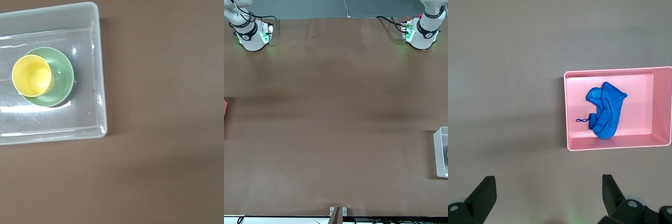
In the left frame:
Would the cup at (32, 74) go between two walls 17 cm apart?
yes
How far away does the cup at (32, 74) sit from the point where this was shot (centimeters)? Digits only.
51.8
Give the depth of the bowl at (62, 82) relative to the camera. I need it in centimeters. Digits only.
54.1
